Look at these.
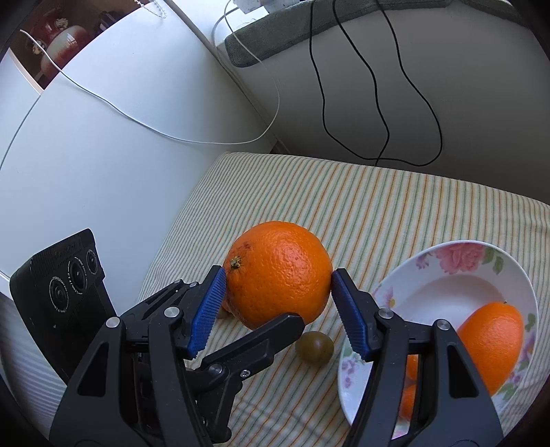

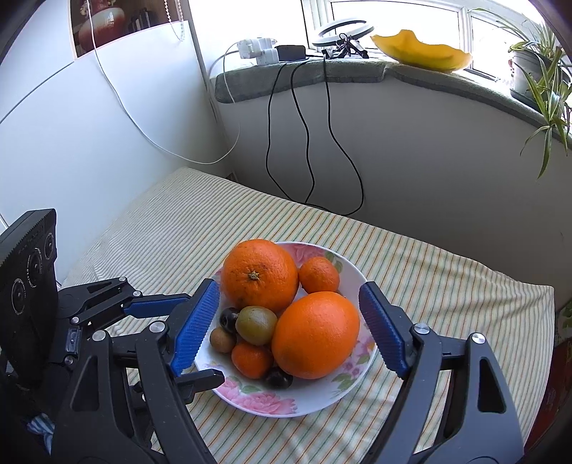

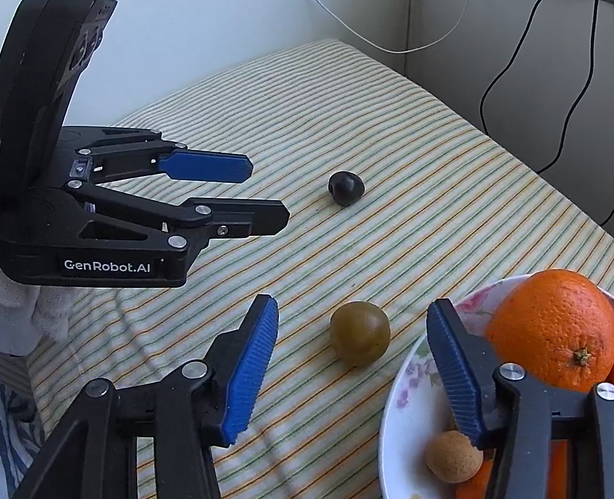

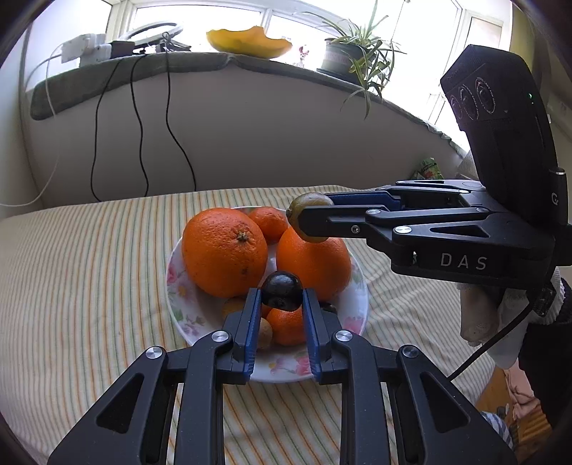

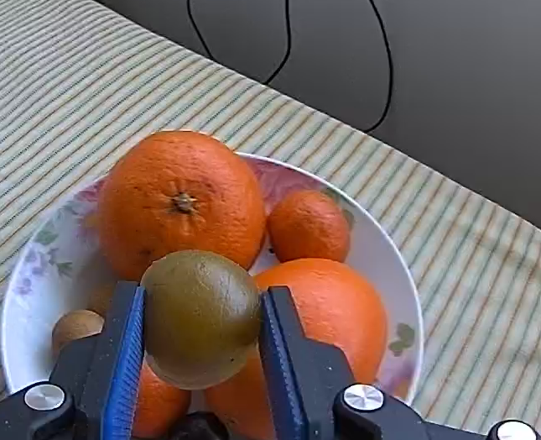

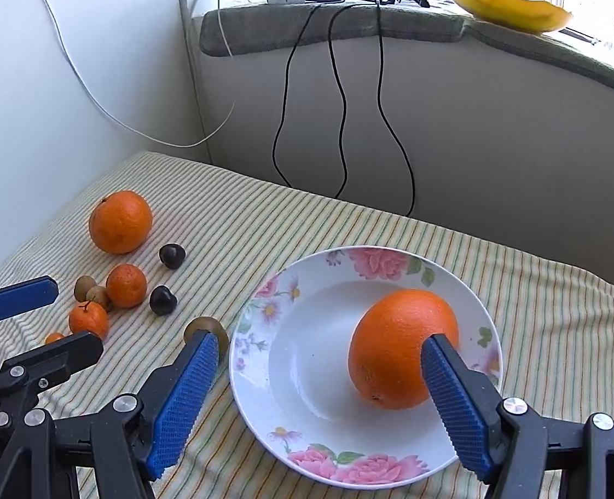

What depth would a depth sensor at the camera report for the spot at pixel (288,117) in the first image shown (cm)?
40.4 centimeters or so.

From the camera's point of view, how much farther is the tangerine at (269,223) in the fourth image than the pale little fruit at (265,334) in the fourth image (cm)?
6.1 centimeters behind.

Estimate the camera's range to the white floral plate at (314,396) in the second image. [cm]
I'd estimate 13.1 centimeters.

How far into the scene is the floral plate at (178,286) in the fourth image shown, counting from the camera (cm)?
Maybe 15.3 centimeters.

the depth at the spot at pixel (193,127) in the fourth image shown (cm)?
I'd say 35.1 centimeters.

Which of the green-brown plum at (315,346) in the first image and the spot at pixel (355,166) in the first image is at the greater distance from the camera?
The spot at pixel (355,166) in the first image lies farther out.

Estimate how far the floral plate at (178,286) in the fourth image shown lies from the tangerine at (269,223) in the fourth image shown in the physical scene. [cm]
That's roughly 9.4 centimeters.

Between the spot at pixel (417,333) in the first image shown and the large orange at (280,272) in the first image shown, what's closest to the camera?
The spot at pixel (417,333) in the first image shown, I think.

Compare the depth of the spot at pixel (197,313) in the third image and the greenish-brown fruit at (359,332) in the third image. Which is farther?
The farther one is the spot at pixel (197,313) in the third image.

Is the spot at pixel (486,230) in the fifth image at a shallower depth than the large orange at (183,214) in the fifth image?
No

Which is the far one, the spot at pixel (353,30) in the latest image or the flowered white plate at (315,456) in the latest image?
The farther one is the spot at pixel (353,30) in the latest image.

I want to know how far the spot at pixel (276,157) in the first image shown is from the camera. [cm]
Looks like 30.1 centimeters.

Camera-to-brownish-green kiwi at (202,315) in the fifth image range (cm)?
Somewhere near 10.9 centimeters.

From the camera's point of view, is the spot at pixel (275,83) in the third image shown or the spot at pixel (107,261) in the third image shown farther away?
I think the spot at pixel (275,83) in the third image shown.

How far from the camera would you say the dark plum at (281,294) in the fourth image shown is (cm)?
Its depth is about 11.3 centimeters.

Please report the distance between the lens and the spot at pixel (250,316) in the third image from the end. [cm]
It's 9.1 centimeters away.

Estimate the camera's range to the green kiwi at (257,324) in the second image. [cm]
About 15.1 centimeters from the camera.

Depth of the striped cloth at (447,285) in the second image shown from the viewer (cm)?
Roughly 19.1 centimeters from the viewpoint.

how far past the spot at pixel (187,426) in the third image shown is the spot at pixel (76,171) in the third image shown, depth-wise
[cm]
I'd say 7.3 centimeters.

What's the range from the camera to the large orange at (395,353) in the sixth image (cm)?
The camera is 16.5 centimeters from the large orange at (395,353) in the sixth image.

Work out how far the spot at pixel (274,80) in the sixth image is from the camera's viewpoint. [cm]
About 45.8 centimeters.

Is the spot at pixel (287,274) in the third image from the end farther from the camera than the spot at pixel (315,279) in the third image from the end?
No

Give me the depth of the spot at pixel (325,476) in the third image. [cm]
I'd say 14.5 centimeters.

